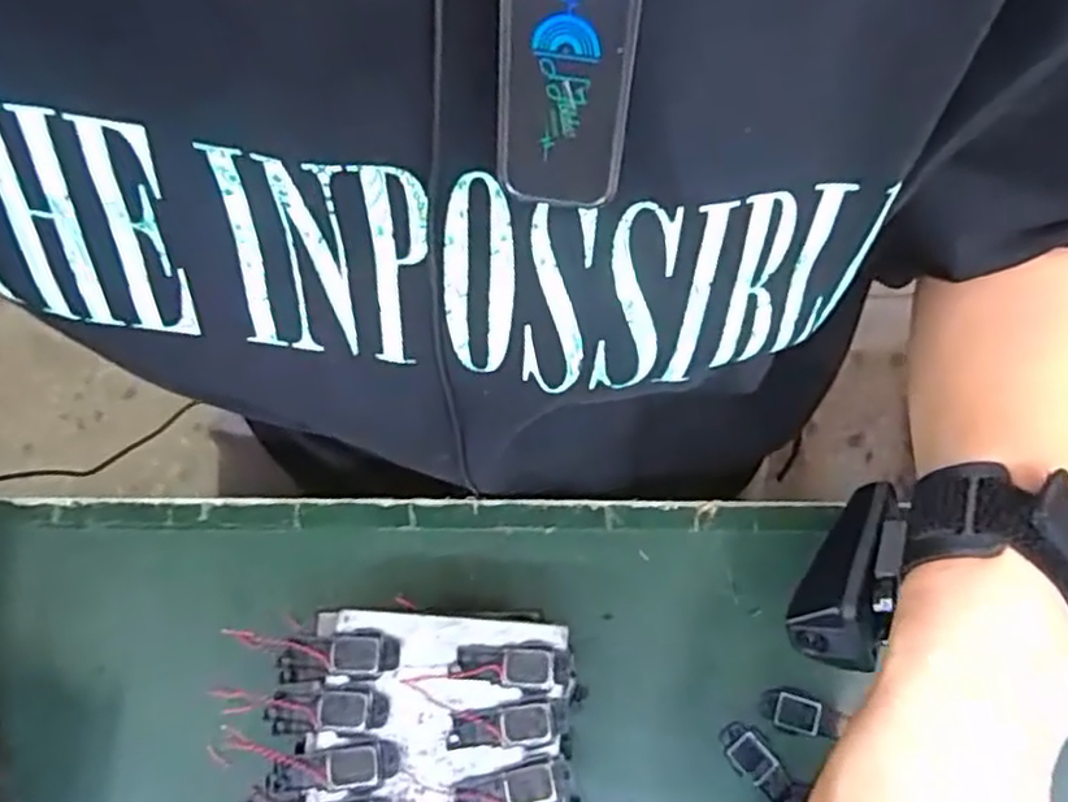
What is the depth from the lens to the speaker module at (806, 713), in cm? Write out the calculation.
Edges: (759, 703), (839, 728)
Actual size across the line of sight ≈ 3.4 cm
Size in pixels = √((839 - 759)² + (728 - 703)²) = 84 px
Focal length ≈ 800 px
Distance = focal length · actual size / size in pixels = 800 · 3.4 / 84 = 32.4 cm
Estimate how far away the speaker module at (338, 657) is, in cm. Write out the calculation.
Edges: (277, 663), (400, 651)
Actual size across the line of sight ≈ 4.2 cm
Size in pixels = √((400 - 277)² + (663 - 651)²) = 124 px
Distance = focal length · actual size / size in pixels = 800 · 4.2 / 124 = 27.1 cm
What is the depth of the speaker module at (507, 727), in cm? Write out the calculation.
Edges: (452, 722), (563, 724)
Actual size across the line of sight ≈ 3.7 cm
Size in pixels = √((563 - 452)² + (724 - 722)²) = 111 px
Distance = focal length · actual size / size in pixels = 800 · 3.7 / 111 = 26.7 cm
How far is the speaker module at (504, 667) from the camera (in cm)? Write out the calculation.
Edges: (451, 670), (570, 664)
Actual size across the line of sight ≈ 4.0 cm
Size in pixels = √((570 - 451)² + (670 - 664)²) = 119 px
Distance = focal length · actual size / size in pixels = 800 · 4.0 / 119 = 26.9 cm
